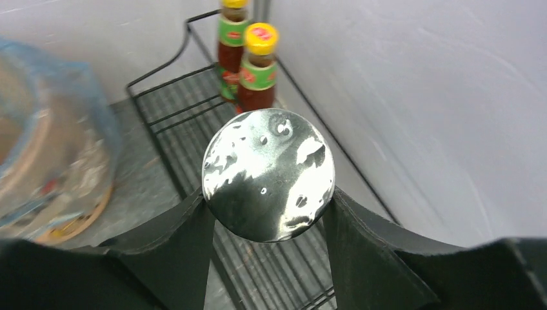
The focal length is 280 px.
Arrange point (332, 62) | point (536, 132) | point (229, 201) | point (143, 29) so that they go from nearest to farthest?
point (229, 201)
point (536, 132)
point (332, 62)
point (143, 29)

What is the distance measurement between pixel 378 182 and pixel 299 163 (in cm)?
39.8

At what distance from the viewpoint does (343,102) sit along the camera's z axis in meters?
0.470

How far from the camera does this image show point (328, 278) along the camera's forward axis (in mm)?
501

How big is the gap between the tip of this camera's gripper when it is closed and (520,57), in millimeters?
235

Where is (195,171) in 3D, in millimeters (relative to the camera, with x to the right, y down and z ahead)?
(-151, 32, 552)

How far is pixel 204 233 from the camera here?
11.3cm

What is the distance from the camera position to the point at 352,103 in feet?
1.470

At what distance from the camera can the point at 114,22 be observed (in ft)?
1.487

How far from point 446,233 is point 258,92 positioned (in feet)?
1.026

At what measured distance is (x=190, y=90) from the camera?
2.038 feet

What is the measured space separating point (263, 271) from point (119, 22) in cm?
49.0

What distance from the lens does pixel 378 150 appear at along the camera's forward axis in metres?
0.438

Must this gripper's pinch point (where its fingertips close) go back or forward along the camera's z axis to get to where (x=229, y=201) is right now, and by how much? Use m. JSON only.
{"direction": "back", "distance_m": 0.037}

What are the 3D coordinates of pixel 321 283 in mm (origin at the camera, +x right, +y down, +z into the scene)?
(88, 230, 496)

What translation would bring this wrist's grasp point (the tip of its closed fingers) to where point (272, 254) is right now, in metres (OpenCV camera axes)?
(0.002, 0.162, 0.358)

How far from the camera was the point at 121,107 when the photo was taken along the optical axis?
0.592 m

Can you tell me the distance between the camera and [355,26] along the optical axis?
1.223 feet

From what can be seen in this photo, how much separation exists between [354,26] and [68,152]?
397 mm

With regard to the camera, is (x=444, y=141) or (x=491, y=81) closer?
(x=491, y=81)

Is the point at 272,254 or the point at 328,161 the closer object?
the point at 328,161

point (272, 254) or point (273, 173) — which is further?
point (272, 254)

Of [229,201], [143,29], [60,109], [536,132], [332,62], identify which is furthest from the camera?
[143,29]

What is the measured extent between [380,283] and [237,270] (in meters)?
0.469

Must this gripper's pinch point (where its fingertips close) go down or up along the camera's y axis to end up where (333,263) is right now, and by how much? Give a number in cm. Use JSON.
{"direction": "down", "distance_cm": 2.9}

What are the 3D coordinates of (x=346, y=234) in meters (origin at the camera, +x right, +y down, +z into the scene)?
(0.026, 0.027, 0.096)

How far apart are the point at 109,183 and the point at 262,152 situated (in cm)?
34.5
